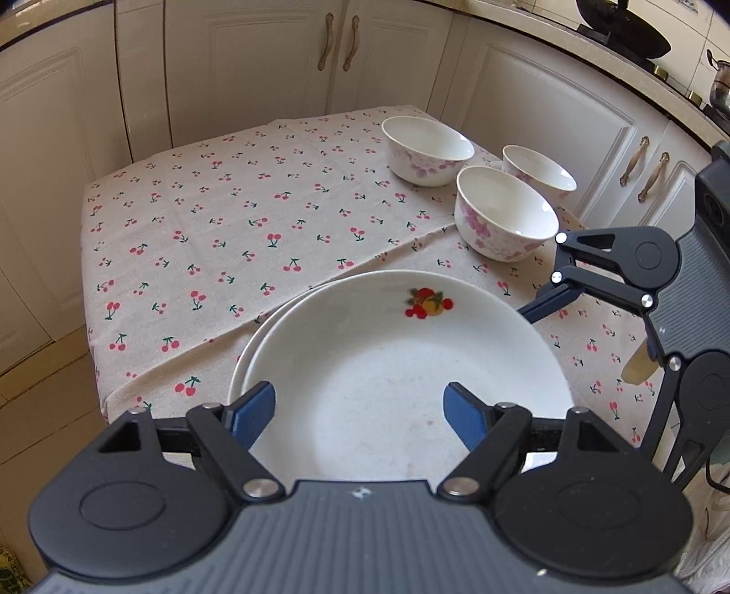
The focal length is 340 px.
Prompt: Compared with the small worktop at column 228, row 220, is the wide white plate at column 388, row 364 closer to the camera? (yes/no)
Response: yes

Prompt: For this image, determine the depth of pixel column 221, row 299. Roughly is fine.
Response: about 9 in

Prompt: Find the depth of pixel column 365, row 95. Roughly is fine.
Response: about 30 in

